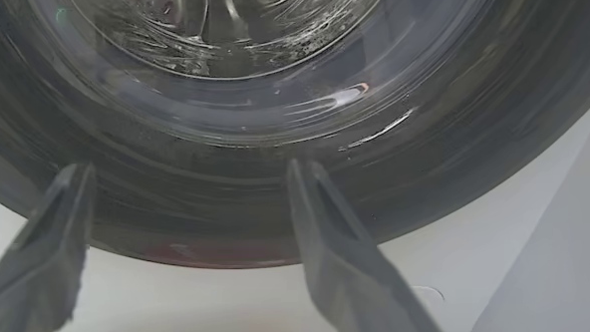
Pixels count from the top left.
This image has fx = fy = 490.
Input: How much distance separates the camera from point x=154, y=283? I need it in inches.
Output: ~17.0 inches.
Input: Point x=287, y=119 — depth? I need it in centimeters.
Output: ~37.0 centimeters.
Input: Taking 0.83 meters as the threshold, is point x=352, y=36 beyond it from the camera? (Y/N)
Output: N.
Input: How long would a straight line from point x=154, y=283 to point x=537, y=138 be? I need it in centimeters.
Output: ~32.4 centimeters.
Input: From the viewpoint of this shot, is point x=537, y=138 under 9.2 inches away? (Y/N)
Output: N.
